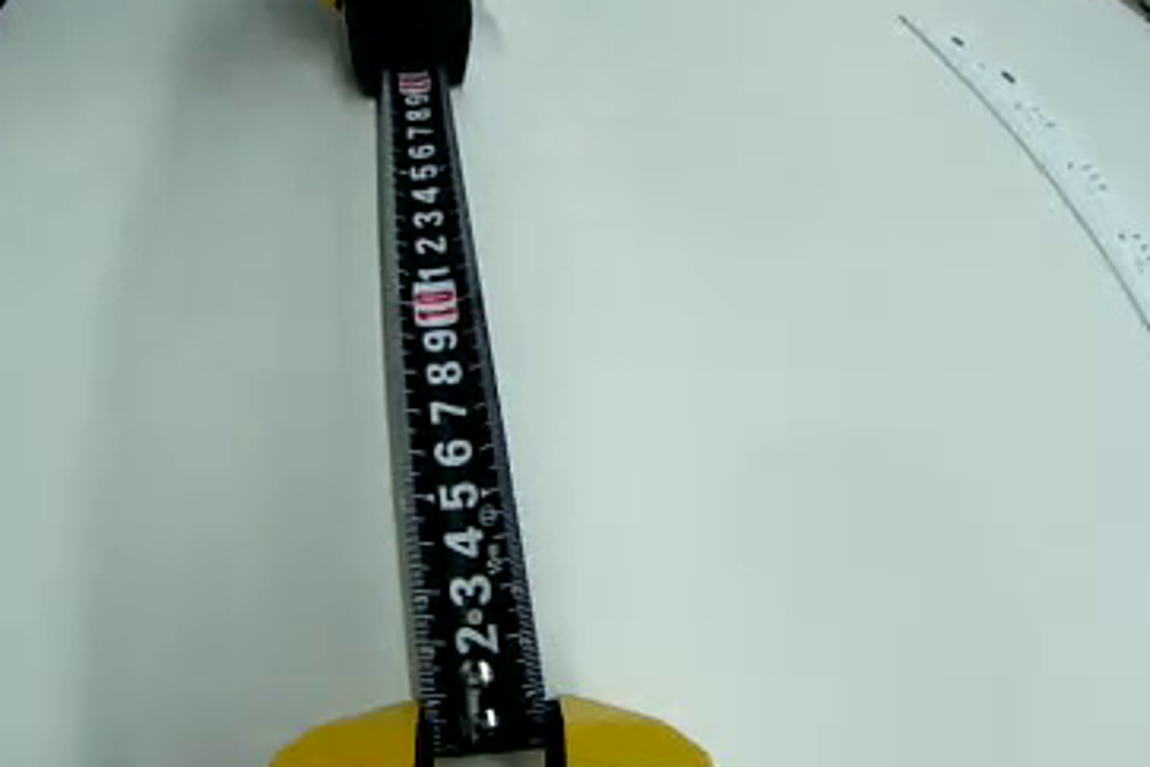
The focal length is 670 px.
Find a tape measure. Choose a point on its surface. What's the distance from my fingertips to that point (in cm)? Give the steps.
Where the fingertips would meet: pixel (516, 700), depth ≈ 12.5 cm
Tape measure: pixel (479, 689), depth ≈ 11.5 cm
Ahead = object depth - fingertip depth = 11.5 - 12.5 = -1.0 cm
Right of the fingertips ≈ -0.7 cm
Down from the fingertips ≈ -0.8 cm
Distance = √(ahead² + right² + down²) = √((-1.0)² + (-0.7)² + (-0.8)²) = 1.5 cm
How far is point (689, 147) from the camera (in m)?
0.207
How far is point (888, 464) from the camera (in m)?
0.149
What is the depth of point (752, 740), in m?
0.120
